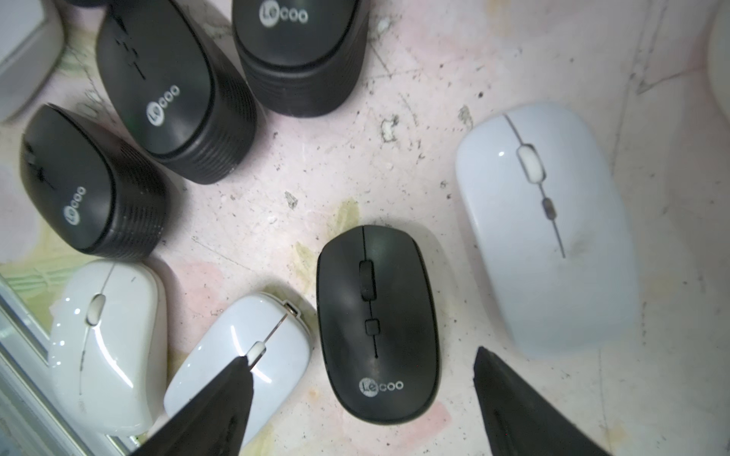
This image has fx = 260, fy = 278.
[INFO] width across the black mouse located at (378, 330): 5.7 centimeters
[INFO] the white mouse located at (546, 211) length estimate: 10.2 centimeters
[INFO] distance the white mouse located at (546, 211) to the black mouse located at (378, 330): 8.5 centimeters
